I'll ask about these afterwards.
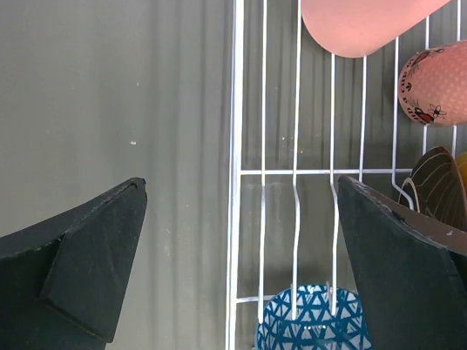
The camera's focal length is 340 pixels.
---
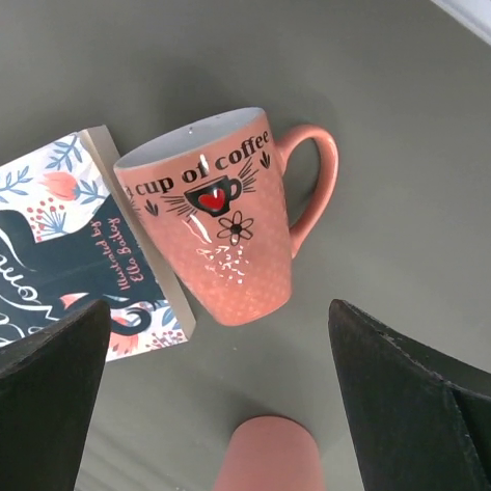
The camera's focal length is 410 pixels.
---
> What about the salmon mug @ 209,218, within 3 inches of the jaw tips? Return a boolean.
True
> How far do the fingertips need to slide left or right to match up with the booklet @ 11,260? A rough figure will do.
Left by 5 inches
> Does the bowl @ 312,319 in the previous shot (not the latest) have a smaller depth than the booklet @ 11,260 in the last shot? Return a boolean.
False
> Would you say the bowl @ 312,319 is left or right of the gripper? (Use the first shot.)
Right
